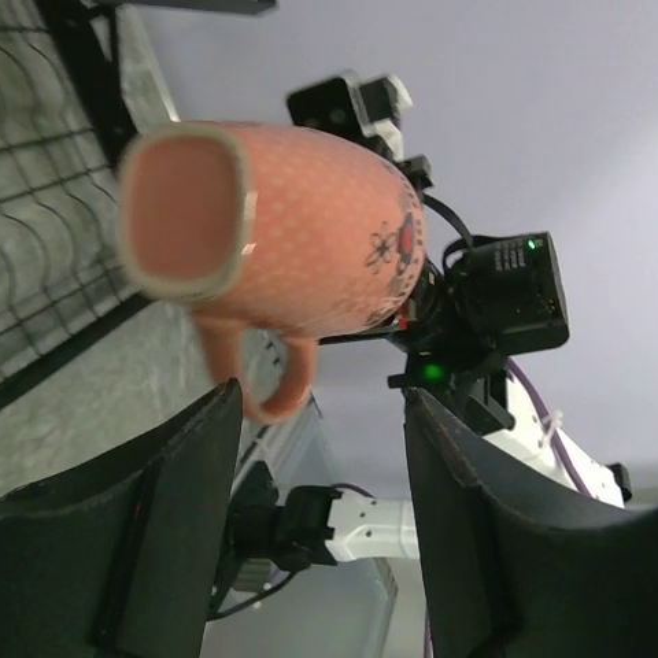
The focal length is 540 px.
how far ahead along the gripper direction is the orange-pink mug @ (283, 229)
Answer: It's 19 mm.
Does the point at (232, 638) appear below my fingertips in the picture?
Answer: Yes.
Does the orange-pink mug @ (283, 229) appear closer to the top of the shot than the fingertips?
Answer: Yes.
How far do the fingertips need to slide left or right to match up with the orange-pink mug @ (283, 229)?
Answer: Just about 9 mm left.
